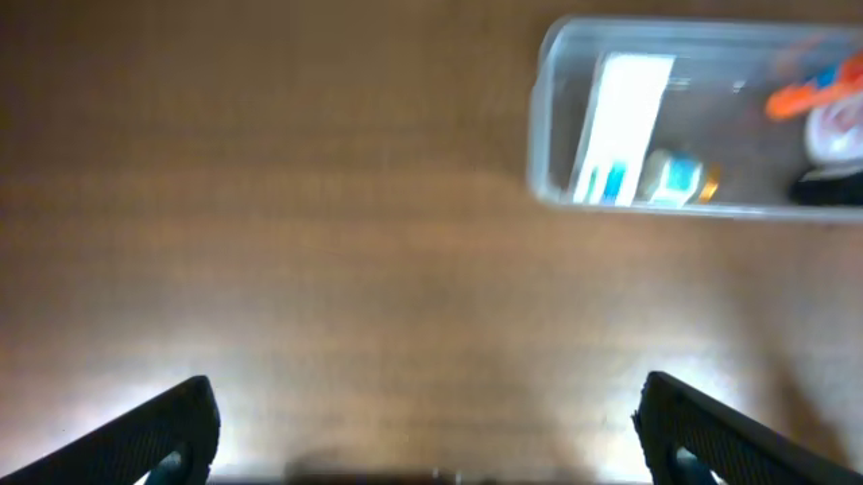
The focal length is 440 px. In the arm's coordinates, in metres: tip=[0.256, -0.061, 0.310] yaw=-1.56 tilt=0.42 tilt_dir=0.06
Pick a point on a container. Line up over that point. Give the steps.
Container: pixel (742, 59)
Where the gripper would land: (438, 267)
Gap right in the picture ≈ 0.242 m
Gap up in the picture ≈ 0.174 m
Picture right, in the arm's axes = (cos(yaw), sin(yaw)) = (cos(-1.56), sin(-1.56)) = (0.011, -1.000)
Picture up, in the arm's axes = (-sin(yaw), cos(yaw)) = (1.000, 0.011)
Move = gap right · picture right + gap up · picture up = 0.242 · (0.011, -1.000) + 0.174 · (1.000, 0.011) = (0.177, -0.240) m
Target = tip + move = (0.256, -0.061) + (0.177, -0.240) = (0.433, -0.301) m
Length of the move = √(0.177² + (-0.240)²) = 0.298 m
Lined up before the move (within 0.02 m)? 0.298 ≥ 0.02, so no
